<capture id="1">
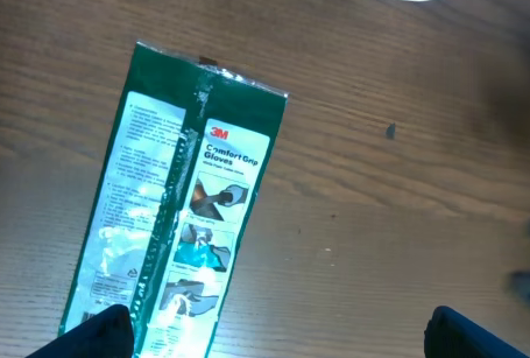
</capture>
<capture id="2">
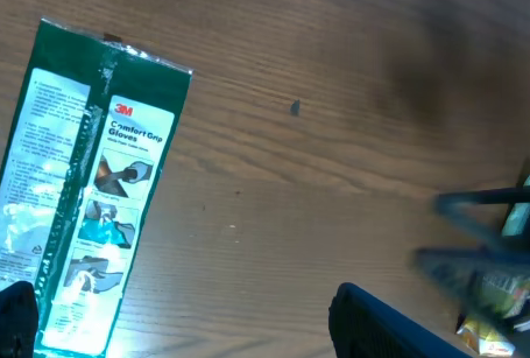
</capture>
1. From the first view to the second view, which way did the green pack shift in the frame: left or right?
left
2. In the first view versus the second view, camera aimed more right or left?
left
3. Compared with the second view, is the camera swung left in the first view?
yes
